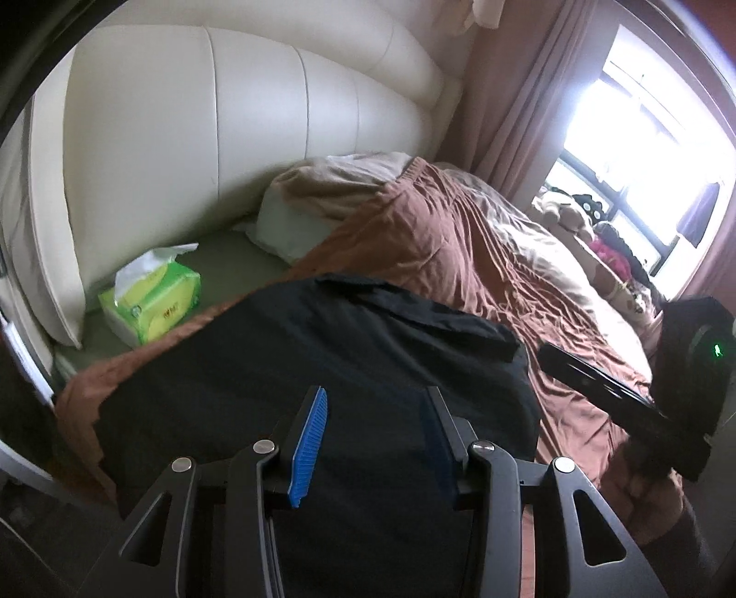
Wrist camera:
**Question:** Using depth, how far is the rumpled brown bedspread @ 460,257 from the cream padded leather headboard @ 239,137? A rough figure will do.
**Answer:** Around 18in

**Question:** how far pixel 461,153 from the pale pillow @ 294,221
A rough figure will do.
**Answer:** Around 48in

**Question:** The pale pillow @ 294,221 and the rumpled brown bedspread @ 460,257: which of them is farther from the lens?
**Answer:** The rumpled brown bedspread

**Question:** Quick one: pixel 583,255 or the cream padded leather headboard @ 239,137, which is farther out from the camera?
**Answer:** Pixel 583,255

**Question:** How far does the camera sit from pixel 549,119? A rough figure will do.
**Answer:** Around 38in

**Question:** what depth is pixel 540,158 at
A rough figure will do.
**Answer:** Around 44in

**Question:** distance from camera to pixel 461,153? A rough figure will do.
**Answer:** Around 49in

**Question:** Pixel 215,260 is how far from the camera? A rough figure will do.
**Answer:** Around 17in

